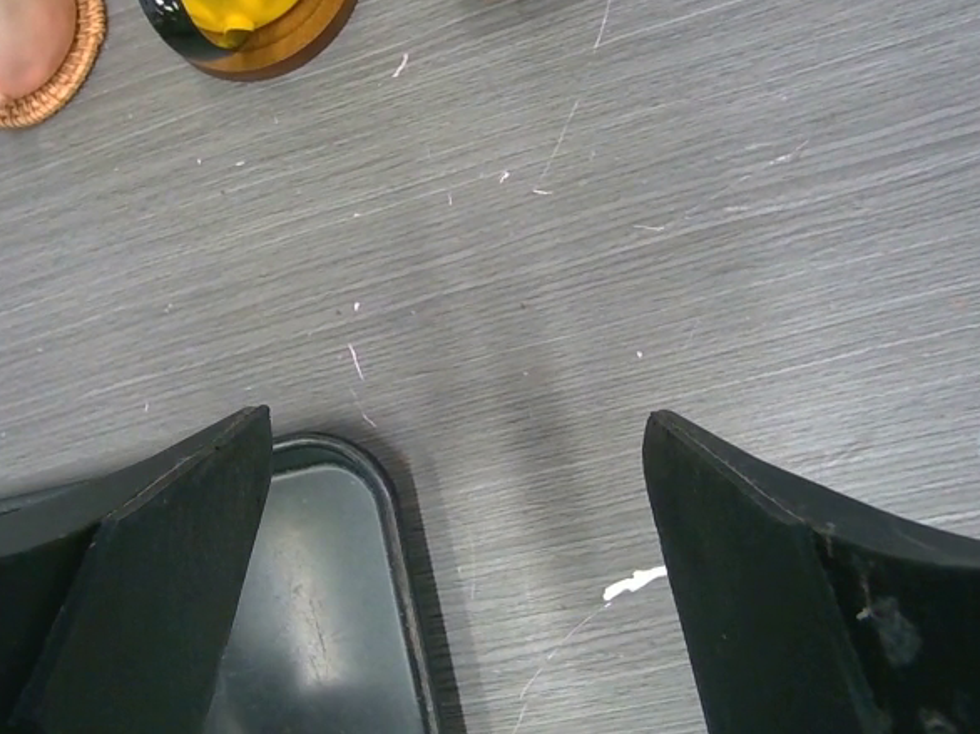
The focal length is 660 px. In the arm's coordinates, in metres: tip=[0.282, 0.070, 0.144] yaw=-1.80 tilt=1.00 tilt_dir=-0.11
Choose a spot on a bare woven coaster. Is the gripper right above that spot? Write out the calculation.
Bare woven coaster: pixel (29, 111)
Going straight down, the gripper lands at: (519, 424)
Offset right in the picture ≈ -0.242 m
Offset up in the picture ≈ 0.156 m
Picture right, in the arm's axes = (cos(yaw), sin(yaw)) = (cos(-1.80), sin(-1.80)) = (-0.227, -0.974)
Picture up, in the arm's axes = (-sin(yaw), cos(yaw)) = (0.974, -0.227)
Move = offset right × picture right + offset up × picture up = -0.242 × (-0.227, -0.974) + 0.156 × (0.974, -0.227) = (0.207, 0.200) m
Target = tip + move = (0.282, 0.070) + (0.207, 0.200) = (0.489, 0.270) m
Length of the move = √(0.207² + 0.200²) = 0.288 m
Lined up (within 0.02 m)? 0.288 ≥ 0.02, so no
